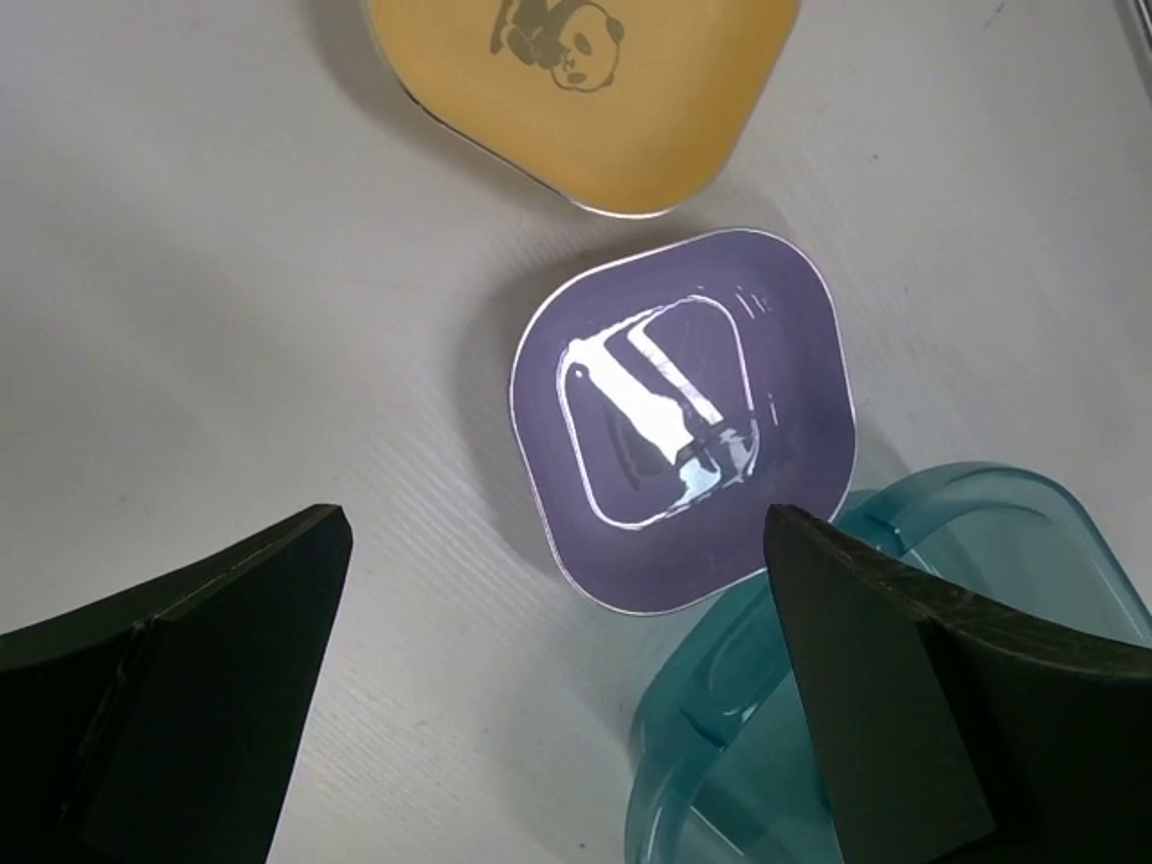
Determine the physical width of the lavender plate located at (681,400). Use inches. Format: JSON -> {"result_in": 5.6}
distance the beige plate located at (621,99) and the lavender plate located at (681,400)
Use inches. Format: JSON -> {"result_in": 4.9}
